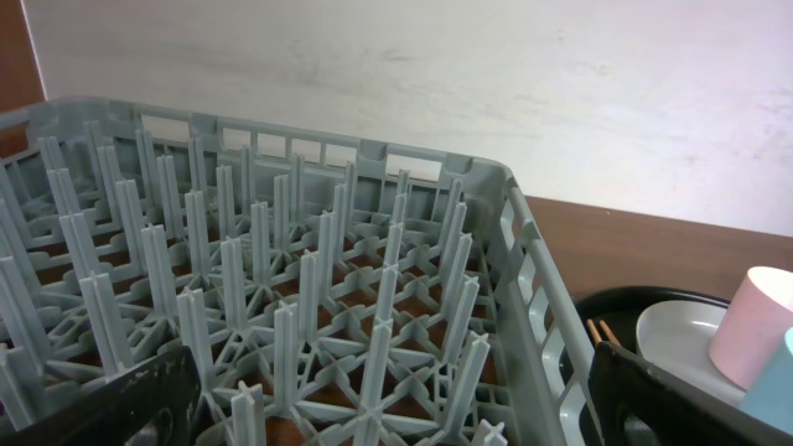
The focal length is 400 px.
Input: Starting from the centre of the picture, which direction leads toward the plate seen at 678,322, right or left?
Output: right
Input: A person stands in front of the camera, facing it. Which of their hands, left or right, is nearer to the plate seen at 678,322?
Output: left
